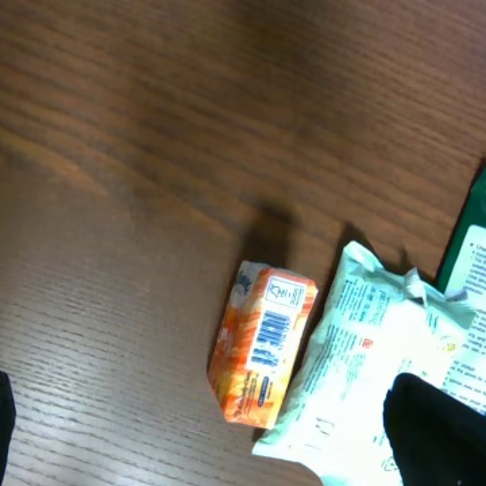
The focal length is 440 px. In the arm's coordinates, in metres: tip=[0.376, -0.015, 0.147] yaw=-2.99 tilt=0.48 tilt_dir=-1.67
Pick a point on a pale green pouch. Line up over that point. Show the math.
Pale green pouch: at (392, 330)
Spot straight below the gripper: (159, 302)
Offset right in the picture ≈ 0.123 m
Offset up in the picture ≈ -0.012 m
Picture right, in the arm's axes = (cos(yaw), sin(yaw)) = (cos(-2.99), sin(-2.99)) = (-0.989, -0.151)
Picture up, in the arm's axes = (-sin(yaw), cos(yaw)) = (0.151, -0.989)
Move = offset right · picture right + offset up · picture up = 0.123 · (-0.989, -0.151) + (-0.012) · (0.151, -0.989) = (-0.123, -0.007) m
New position = tip + move = (0.376, -0.015) + (-0.123, -0.007) = (0.253, -0.022) m
Length of the move = √((-0.123)² + (-0.007)²) = 0.123 m
Lined up before moving (within 0.02 m)? 0.123 ≥ 0.02, so no
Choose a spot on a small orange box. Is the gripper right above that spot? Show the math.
Small orange box: at (272, 296)
Spot straight below the gripper: (159, 302)
Offset right in the picture ≈ 0.049 m
Offset up in the picture ≈ 0.010 m
Picture right, in the arm's axes = (cos(yaw), sin(yaw)) = (cos(-2.99), sin(-2.99)) = (-0.989, -0.151)
Picture up, in the arm's axes = (-sin(yaw), cos(yaw)) = (0.151, -0.989)
Move = offset right · picture right + offset up · picture up = 0.049 · (-0.989, -0.151) + 0.010 · (0.151, -0.989) = (-0.047, -0.017) m
New position = tip + move = (0.376, -0.015) + (-0.047, -0.017) = (0.329, -0.032) m
Length of the move = √((-0.047)² + (-0.017)²) = 0.050 m
Lined up (within 0.02 m)? 0.050 ≥ 0.02, so no
